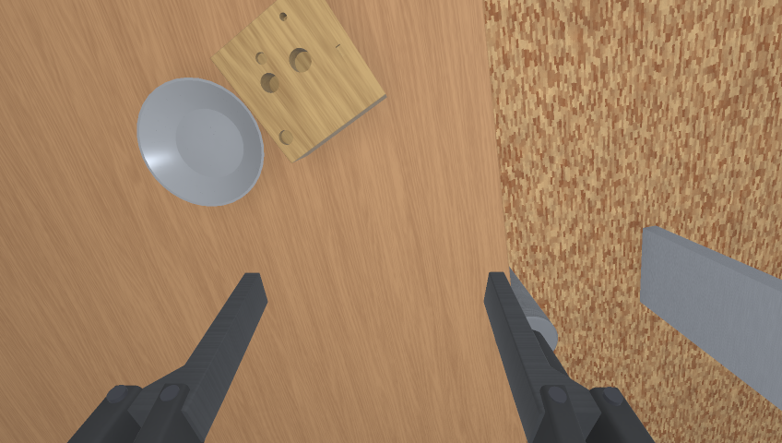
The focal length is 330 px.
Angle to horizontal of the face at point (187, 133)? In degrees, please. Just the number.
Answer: 0
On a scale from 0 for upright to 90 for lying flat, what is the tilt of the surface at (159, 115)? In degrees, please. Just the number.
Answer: 53
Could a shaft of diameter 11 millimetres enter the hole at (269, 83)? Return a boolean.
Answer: True
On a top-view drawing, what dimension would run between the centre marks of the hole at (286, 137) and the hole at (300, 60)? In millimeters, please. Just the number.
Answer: 78
